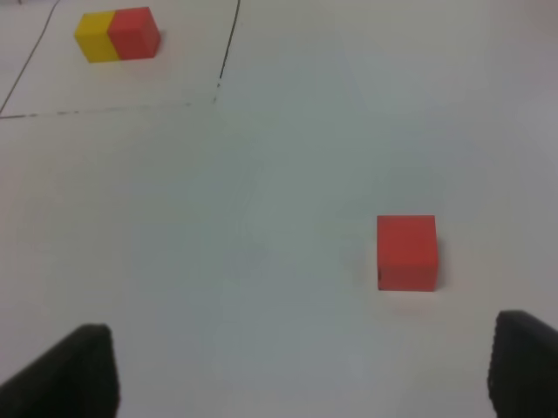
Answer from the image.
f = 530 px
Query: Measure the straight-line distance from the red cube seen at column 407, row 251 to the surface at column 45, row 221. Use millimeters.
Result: 303 mm or so.
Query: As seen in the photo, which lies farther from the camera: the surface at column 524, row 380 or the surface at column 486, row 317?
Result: The farther one is the surface at column 486, row 317.
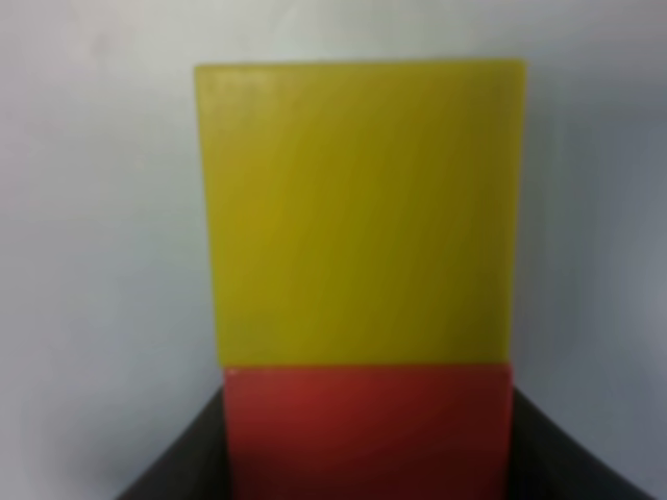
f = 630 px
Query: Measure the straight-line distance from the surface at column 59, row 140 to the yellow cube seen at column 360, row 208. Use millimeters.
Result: 65 mm or so.
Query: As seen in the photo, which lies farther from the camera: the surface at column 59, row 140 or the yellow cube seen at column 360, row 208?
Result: The farther one is the surface at column 59, row 140.
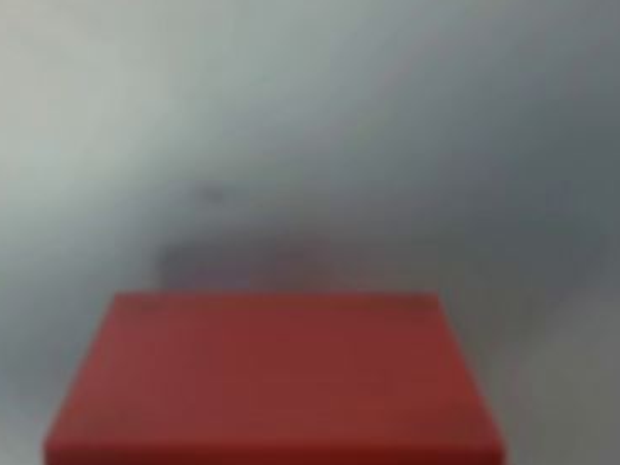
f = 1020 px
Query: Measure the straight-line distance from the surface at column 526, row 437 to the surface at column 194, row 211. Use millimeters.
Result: 53 mm or so.
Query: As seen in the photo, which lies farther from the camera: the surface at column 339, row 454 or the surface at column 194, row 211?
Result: The farther one is the surface at column 194, row 211.
